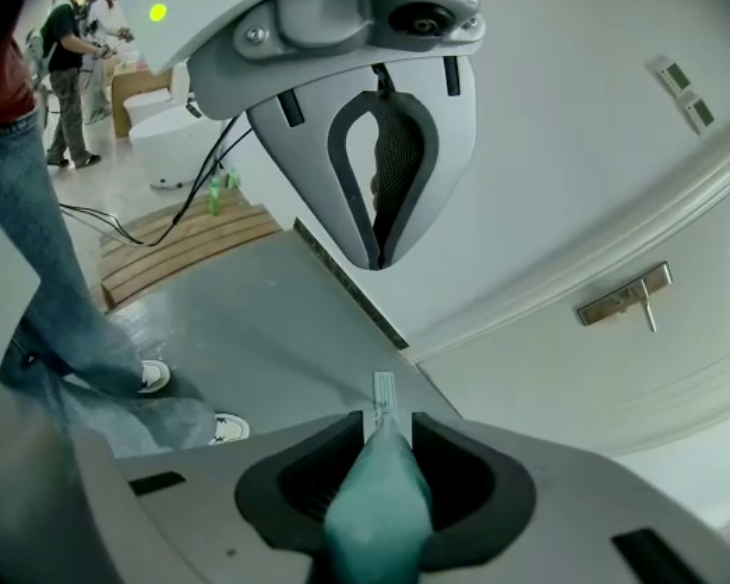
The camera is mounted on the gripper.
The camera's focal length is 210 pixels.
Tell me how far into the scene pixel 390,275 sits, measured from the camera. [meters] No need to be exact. about 1.05 meters
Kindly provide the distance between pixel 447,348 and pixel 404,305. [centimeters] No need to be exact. about 33 centimeters
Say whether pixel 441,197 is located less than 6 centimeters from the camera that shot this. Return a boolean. false
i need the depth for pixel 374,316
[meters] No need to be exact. about 1.24 meters
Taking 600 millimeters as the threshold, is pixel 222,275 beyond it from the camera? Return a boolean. true
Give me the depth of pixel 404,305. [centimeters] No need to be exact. about 108 centimeters
